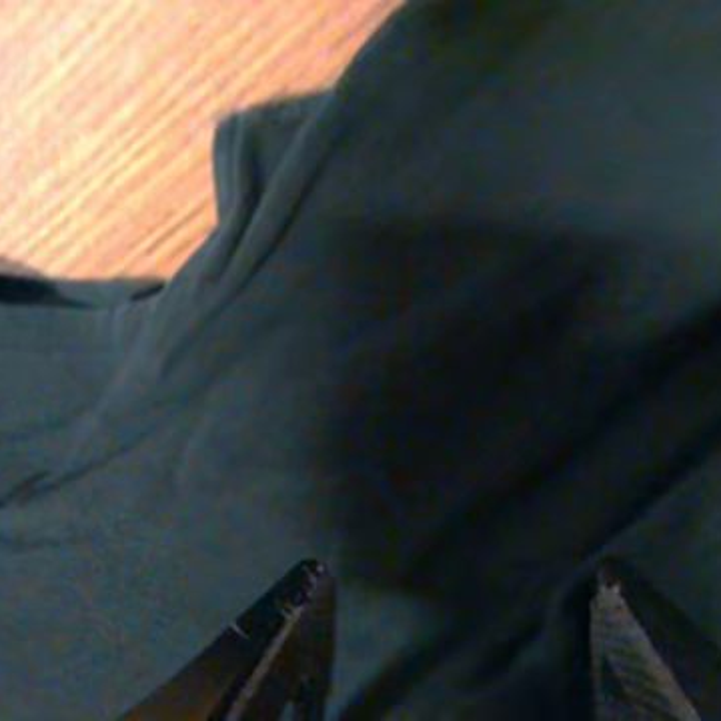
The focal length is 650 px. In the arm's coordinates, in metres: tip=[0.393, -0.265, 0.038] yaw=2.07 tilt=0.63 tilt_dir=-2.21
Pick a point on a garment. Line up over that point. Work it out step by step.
Garment: at (579, 317)
Where the gripper would land: (503, 544)
Gap right in the picture ~ 0.016 m
Gap up in the picture ~ 0.047 m
Picture right, in the arm's axes = (cos(yaw), sin(yaw)) = (cos(2.07), sin(2.07)) = (-0.479, 0.878)
Picture up, in the arm's axes = (-sin(yaw), cos(yaw)) = (-0.878, -0.479)
Move = gap right * picture right + gap up * picture up = 0.016 * (-0.479, 0.878) + 0.047 * (-0.878, -0.479) = (-0.049, -0.008) m
Goal = tip + move = (0.393, -0.265) + (-0.049, -0.008) = (0.344, -0.273) m
Length of the move = sqrt((-0.049)**2 + (-0.008)**2) = 0.050 m
Lined up to begin with (within 0.02 m)? 0.050 >= 0.02, so no
